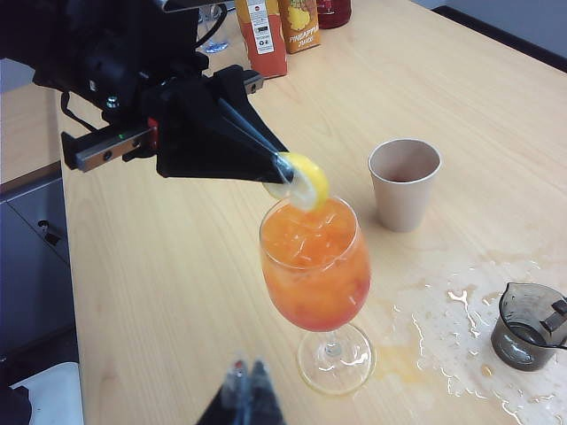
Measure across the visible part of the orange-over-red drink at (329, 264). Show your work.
Real size ≈ 7.0 cm
Opposite edges: (262, 267), (369, 263)
Size in the image = √((369 - 262)² + (267 - 263)²) = 107 px
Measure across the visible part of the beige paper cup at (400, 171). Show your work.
Real size ≈ 10.7 cm
Opposite edges: (382, 224), (412, 139)
Size in the image = √((412 - 382)² + (224 - 139)²) = 90 px
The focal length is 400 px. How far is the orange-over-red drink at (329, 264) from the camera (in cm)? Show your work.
Distance = focal length × real size / size in the image = 400 × 7.0 / 107 = 26.2 cm
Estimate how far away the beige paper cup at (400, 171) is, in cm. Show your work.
Distance = focal length × real size / size in the image = 400 × 10.7 / 90 = 47.6 cm
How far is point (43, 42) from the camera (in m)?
0.252
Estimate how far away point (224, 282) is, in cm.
48.7
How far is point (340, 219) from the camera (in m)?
0.264
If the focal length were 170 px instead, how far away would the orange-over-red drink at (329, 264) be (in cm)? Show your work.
Distance = focal length × real size / size in the image = 170 × 7.0 / 107 = 11.1 cm
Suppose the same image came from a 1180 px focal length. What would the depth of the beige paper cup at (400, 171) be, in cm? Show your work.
Distance = focal length × real size / size in the image = 1180 × 10.7 / 90 = 140.3 cm
